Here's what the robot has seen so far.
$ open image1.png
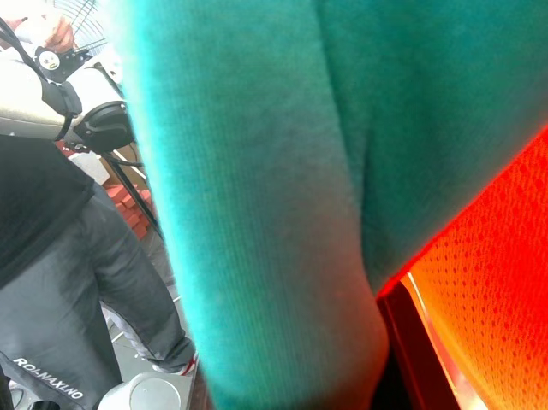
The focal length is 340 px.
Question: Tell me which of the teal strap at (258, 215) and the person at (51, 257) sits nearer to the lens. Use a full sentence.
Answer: In the depth comparison of the teal strap at (258, 215) and the person at (51, 257), the closer one is the teal strap.

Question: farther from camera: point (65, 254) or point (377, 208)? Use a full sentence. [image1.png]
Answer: Of point (65, 254) and point (377, 208), the camera is farther from point (65, 254).

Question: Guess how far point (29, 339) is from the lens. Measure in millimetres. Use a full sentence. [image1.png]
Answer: Seen from the camera, point (29, 339) lies at a depth of 581 millimetres.

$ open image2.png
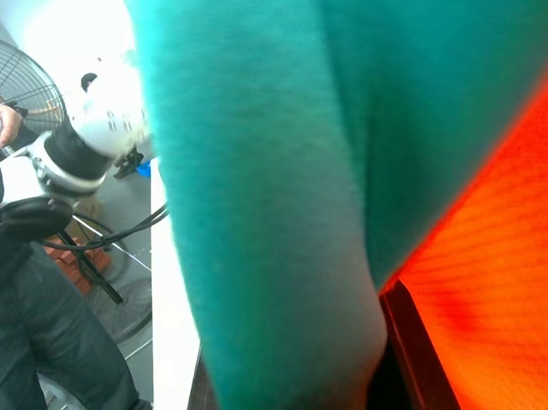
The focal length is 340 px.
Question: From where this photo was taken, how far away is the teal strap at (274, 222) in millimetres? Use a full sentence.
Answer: The z-distance from the camera to the teal strap at (274, 222) is 54 millimetres.

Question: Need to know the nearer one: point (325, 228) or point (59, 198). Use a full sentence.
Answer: Comparing point (325, 228) with point (59, 198), the nearer to the camera is point (325, 228).

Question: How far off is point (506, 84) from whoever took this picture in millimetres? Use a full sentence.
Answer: Seen from the camera, point (506, 84) lies at a depth of 65 millimetres.

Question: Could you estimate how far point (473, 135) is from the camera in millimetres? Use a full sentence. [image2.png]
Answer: Relative to the camera, point (473, 135) sits at a depth of 66 millimetres.

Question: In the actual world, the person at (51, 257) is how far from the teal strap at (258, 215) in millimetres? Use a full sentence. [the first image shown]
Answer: The distance from the person at (51, 257) to the teal strap at (258, 215) is 661 millimetres.

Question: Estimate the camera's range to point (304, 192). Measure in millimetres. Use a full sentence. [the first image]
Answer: In camera coordinates, point (304, 192) has a depth of 49 millimetres.

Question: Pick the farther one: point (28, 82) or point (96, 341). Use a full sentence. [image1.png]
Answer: Checking point (28, 82) against point (96, 341), the farther from the camera turns out to be point (96, 341).

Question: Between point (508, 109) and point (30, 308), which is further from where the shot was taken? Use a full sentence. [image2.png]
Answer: Given point (30, 308) and point (508, 109), the farther one from the lens is point (30, 308).

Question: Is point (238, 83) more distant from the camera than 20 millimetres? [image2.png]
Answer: Yes.

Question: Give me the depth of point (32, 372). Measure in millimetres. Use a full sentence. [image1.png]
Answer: Point (32, 372) sits 604 millimetres from the camera.

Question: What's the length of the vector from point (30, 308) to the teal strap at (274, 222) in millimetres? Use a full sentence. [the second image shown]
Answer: Point (30, 308) and the teal strap at (274, 222) sit about 785 millimetres from each other.

